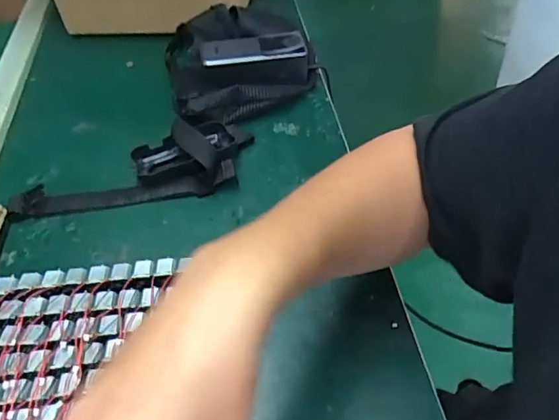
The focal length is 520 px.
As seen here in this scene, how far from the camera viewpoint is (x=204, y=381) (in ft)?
0.763

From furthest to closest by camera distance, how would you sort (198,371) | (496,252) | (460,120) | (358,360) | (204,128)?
1. (204,128)
2. (358,360)
3. (460,120)
4. (496,252)
5. (198,371)

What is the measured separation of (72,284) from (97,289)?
0.023m

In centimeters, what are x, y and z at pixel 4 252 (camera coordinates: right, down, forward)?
(-26.7, 4.1, 51.5)

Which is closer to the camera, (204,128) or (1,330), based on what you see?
(1,330)

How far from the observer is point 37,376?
0.399 m

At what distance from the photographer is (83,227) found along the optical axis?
53.0cm

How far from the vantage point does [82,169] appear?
0.586 meters

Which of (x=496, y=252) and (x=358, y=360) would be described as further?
(x=358, y=360)

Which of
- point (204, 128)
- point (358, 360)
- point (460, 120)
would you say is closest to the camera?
point (460, 120)

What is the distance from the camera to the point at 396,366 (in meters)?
0.413

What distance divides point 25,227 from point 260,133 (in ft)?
0.882

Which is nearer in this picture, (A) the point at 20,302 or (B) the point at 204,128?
(A) the point at 20,302

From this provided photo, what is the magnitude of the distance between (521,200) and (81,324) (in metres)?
0.346

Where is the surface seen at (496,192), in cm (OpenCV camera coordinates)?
(12.3, -1.0, 28.7)

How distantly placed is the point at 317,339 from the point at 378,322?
5.4 centimetres

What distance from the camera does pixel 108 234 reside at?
1.714ft

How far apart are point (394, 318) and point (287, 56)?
0.364m

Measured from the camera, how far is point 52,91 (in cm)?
72.2

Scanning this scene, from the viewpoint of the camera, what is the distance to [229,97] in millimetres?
608

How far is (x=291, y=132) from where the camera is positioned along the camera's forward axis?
0.611m

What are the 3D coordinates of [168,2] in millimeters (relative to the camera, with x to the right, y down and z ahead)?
(-163, -303, 765)

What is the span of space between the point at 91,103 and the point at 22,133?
94mm
